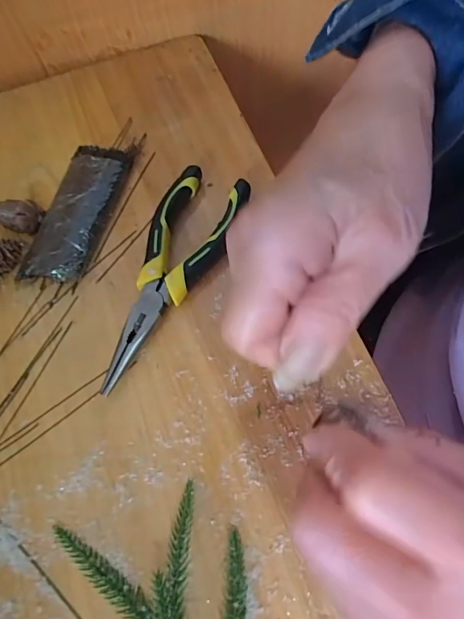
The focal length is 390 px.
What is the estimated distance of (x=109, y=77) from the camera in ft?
1.10

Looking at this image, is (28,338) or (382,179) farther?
(28,338)

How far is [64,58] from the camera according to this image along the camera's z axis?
1.108 feet

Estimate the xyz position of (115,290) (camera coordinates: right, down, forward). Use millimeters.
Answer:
(-77, -13, 259)

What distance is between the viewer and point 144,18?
0.33 m

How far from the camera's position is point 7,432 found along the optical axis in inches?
9.01

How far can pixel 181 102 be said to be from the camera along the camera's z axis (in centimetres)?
32.2

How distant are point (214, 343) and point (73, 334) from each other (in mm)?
90

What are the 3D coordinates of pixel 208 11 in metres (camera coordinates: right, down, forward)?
(-0.021, -0.258, 0.341)

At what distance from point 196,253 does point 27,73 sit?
0.24m

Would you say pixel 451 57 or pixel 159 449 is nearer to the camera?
pixel 451 57

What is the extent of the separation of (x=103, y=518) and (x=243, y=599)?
0.267 ft

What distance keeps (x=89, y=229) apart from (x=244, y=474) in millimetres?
183

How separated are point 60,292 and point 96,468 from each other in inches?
4.53

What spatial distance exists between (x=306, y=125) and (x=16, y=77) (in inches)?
11.90

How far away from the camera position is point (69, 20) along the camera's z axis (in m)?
0.31

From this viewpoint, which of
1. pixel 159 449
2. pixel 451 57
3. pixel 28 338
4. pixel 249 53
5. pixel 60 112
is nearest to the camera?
pixel 451 57

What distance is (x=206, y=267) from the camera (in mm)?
254

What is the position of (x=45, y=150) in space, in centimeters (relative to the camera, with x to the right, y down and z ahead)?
(-14.5, -12.4, 30.7)

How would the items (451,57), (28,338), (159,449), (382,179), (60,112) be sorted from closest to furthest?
(382,179) → (451,57) → (159,449) → (28,338) → (60,112)

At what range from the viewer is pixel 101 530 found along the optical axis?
20.6cm

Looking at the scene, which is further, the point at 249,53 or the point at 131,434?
the point at 249,53

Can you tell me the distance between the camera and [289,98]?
0.44m
